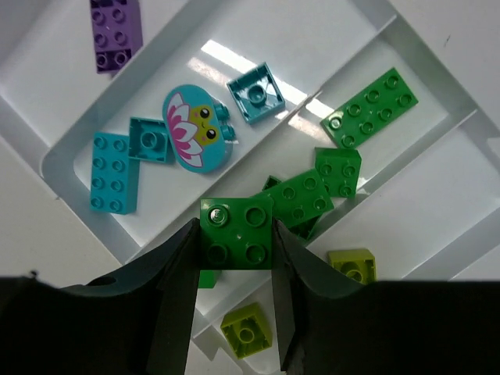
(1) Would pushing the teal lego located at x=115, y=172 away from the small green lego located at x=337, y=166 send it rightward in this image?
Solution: No
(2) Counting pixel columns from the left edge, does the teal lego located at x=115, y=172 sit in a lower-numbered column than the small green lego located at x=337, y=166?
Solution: Yes
